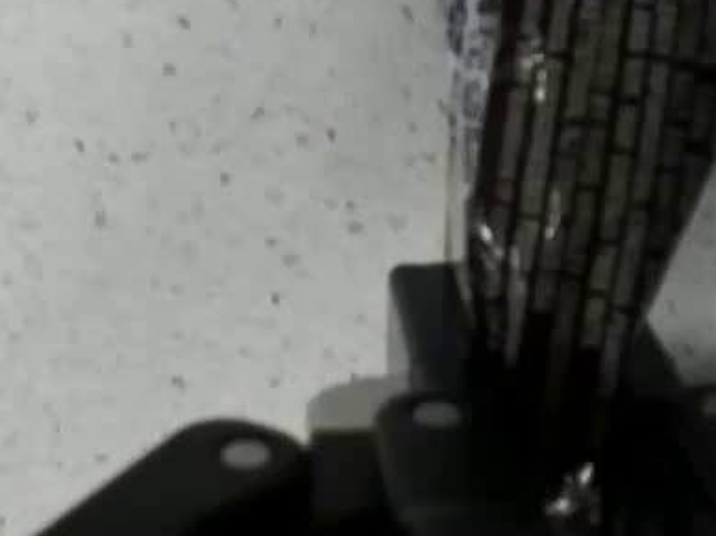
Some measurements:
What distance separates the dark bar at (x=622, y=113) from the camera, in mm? I'd estimate 129 millimetres.
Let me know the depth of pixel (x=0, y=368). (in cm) About 24.8 centimetres.
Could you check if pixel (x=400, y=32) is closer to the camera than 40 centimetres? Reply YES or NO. YES
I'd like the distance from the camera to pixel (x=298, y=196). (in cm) Around 24.3 centimetres.
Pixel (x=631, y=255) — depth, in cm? About 13.6 centimetres.
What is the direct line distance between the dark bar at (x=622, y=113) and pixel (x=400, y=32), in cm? It comes to 10.8 centimetres.
